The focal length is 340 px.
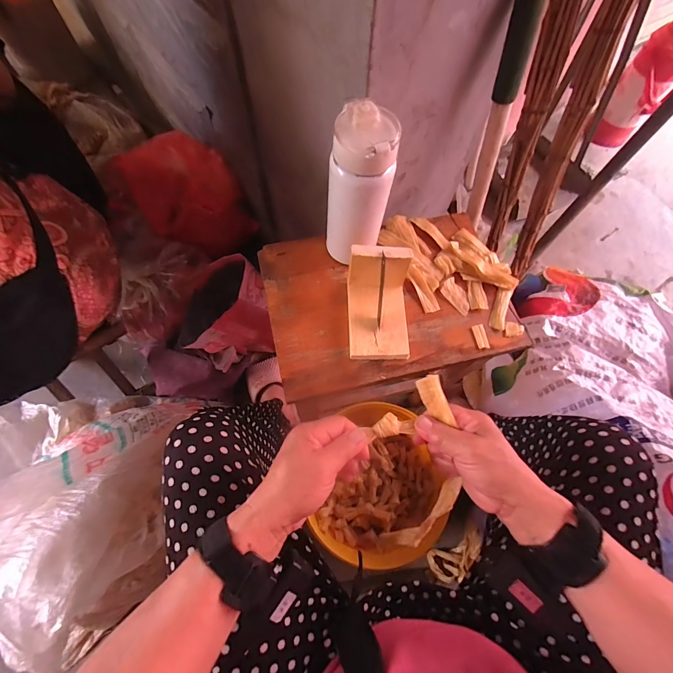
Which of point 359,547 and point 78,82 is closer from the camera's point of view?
point 359,547

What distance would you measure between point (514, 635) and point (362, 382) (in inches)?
11.83

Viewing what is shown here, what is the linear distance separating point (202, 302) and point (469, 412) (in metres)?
0.562

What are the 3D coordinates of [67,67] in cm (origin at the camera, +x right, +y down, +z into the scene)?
(-95.6, -95.6, 119.2)

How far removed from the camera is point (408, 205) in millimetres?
581

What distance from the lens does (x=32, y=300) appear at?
460mm

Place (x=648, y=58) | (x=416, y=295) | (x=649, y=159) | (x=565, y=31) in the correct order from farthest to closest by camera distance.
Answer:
(x=649, y=159)
(x=648, y=58)
(x=565, y=31)
(x=416, y=295)

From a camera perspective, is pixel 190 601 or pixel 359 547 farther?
pixel 359 547

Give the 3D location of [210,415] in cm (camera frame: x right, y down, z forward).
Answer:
(-15.2, 9.5, 40.4)

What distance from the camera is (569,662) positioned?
0.314m

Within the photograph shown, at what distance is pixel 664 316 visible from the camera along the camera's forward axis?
2.340 feet

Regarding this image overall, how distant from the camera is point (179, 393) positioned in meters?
0.754

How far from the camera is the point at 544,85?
0.586 m

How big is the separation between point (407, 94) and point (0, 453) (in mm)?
966

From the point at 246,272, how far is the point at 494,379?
56.6cm

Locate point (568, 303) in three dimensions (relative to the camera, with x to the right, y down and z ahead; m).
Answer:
(0.500, -0.072, 0.725)

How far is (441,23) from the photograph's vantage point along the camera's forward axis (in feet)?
1.087

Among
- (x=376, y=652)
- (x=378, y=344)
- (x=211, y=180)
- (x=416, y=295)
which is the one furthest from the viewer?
(x=211, y=180)

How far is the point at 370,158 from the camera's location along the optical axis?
32.9 centimetres

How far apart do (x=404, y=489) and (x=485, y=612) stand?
26.6cm

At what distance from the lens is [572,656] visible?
313mm

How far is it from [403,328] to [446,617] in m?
0.340

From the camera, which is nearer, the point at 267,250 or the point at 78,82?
the point at 267,250
